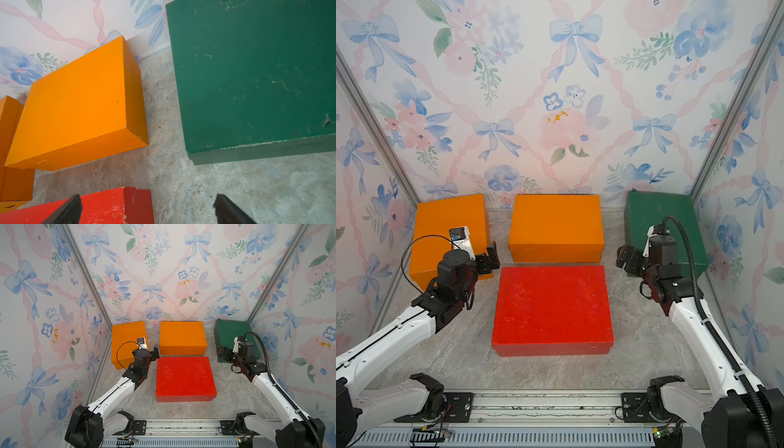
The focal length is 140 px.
Input: Would the gripper have to move left or right to meet the red box at (100, 217)?
Output: I'm going with left.
Input: Say how the jaws should travel, in their own frame, to arrive at the green box at (261, 74). Round it.
Output: It's 15 centimetres right, 6 centimetres up and 14 centimetres forward.
Input: Robot, how far up or down in your own frame do you need to shift to line up with the red box at (100, 217)? Round it.
Output: Target offset 11 centimetres down.
Input: How far should the end effector advance along its axis to be level with the red box at (100, 217)? Round it.
Output: 6 centimetres or so.
